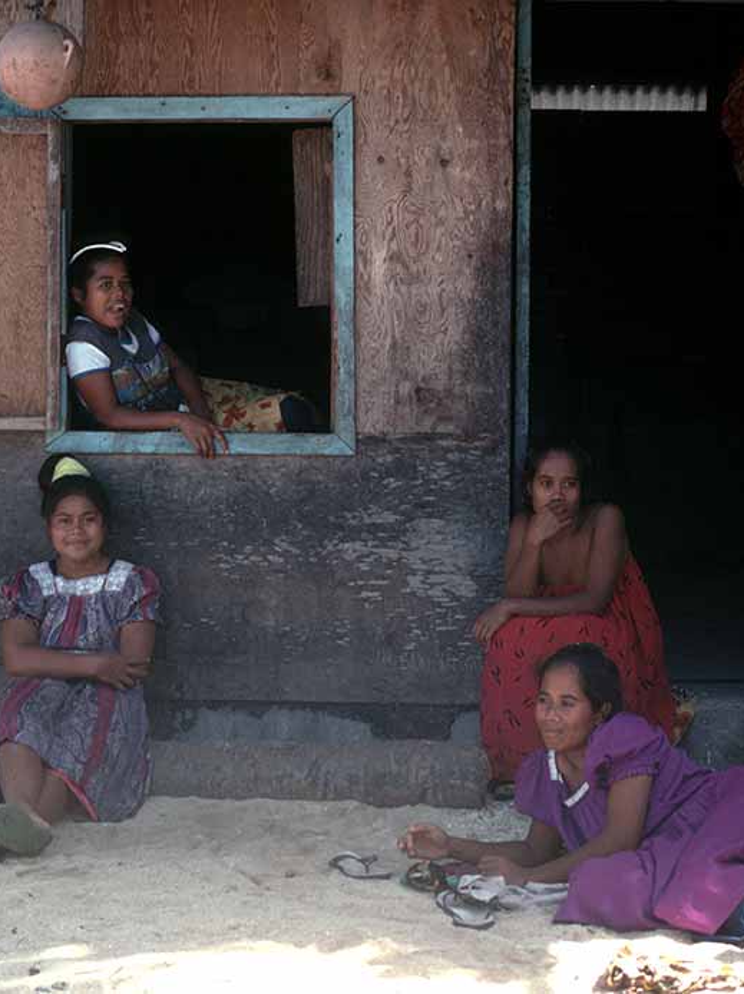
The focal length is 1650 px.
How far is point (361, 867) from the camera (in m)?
4.227
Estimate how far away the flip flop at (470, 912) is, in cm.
382.4
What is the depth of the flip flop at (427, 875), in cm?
405.9
